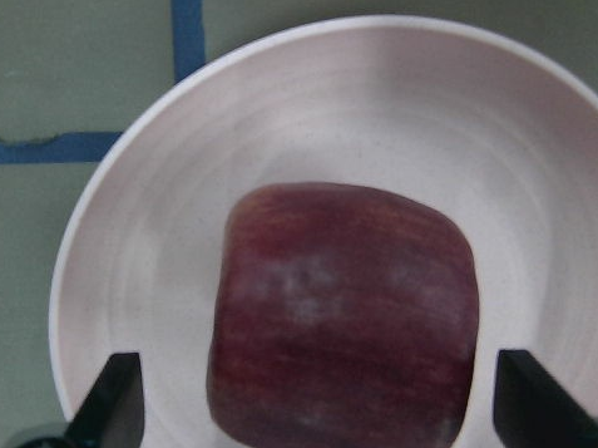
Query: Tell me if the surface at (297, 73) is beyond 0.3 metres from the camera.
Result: No
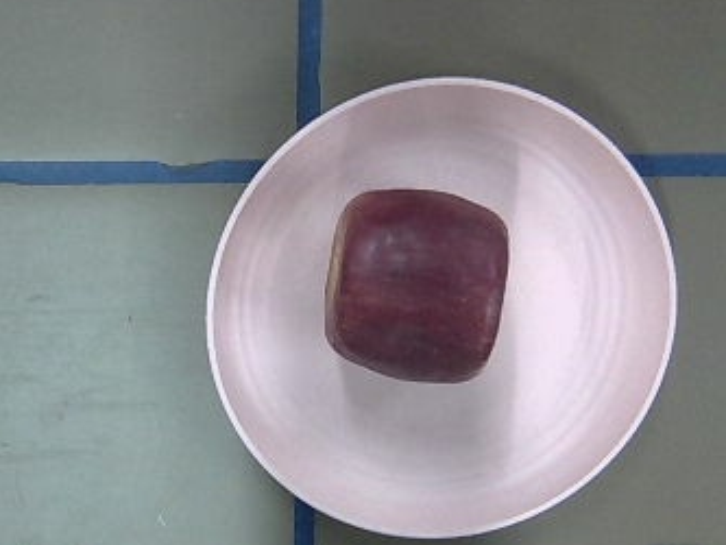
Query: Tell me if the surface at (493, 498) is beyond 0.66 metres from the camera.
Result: No
